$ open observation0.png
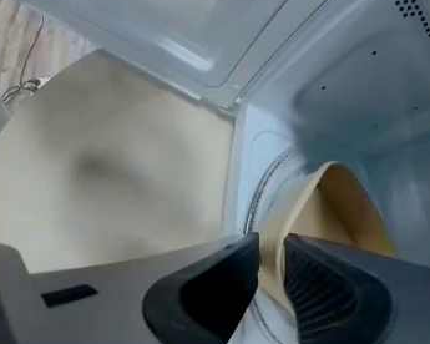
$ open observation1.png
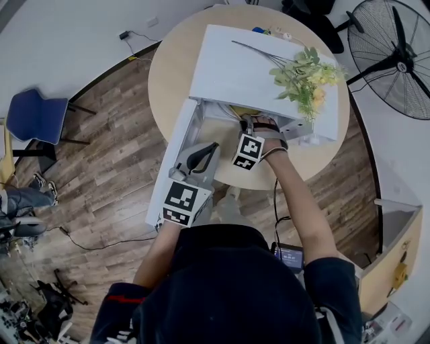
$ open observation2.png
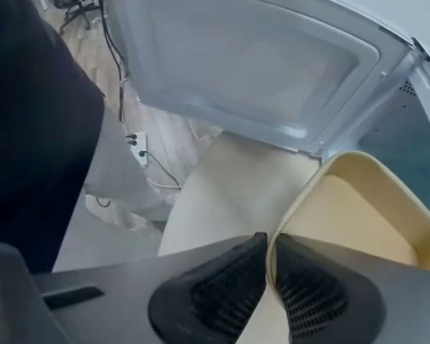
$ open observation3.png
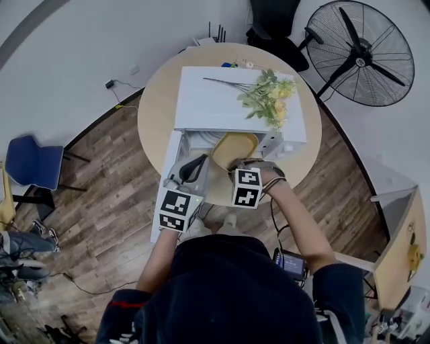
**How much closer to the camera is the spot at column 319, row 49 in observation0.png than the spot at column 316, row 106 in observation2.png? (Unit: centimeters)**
10.2 cm

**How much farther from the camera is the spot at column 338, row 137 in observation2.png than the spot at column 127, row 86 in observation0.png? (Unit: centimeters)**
4.5 cm

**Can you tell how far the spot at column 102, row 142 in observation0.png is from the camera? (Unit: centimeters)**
18.5 cm

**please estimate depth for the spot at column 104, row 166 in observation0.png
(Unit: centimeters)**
18.2 cm

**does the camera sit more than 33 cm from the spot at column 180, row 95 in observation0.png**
nope

